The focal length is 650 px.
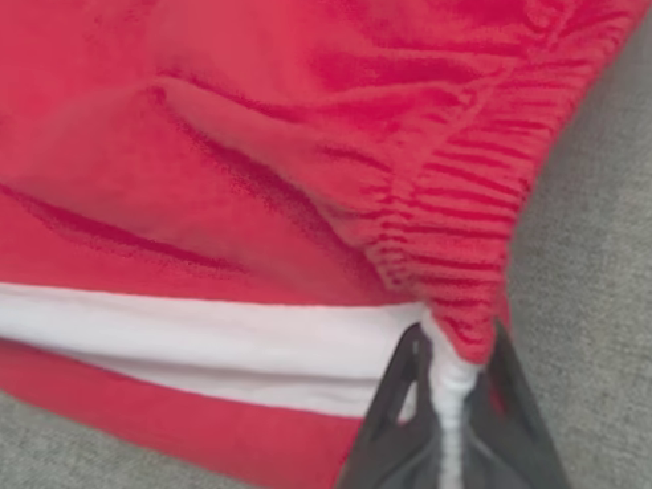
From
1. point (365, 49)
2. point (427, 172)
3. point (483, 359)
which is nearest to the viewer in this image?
point (483, 359)

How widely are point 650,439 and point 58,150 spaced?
125mm

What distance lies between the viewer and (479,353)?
0.085 m

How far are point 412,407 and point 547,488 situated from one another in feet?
0.070

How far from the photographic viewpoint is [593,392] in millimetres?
97

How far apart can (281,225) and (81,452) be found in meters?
0.057

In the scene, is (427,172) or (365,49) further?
(365,49)

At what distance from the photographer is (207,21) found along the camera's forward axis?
0.141 meters

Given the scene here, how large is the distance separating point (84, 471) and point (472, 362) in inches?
3.24

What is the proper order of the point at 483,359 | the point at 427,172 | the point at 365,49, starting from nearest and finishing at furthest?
the point at 483,359, the point at 427,172, the point at 365,49

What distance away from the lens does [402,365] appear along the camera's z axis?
0.284ft

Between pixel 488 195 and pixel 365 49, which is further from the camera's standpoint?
pixel 365 49

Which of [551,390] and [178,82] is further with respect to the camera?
[178,82]

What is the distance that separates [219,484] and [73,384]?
3.9 centimetres

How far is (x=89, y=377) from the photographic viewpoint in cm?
14.0

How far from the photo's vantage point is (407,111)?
11.9 centimetres

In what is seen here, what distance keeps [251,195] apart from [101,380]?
0.156ft

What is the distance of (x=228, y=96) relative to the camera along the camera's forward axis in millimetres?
132

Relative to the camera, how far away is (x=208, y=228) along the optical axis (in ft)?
0.427

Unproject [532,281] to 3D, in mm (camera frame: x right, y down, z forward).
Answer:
(35, 6, 109)

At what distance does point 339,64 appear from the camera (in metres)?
0.131

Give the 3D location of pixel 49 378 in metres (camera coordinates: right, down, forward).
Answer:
(-0.055, 0.027, 0.144)

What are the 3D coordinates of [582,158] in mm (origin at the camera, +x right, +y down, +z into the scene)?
(48, -16, 116)
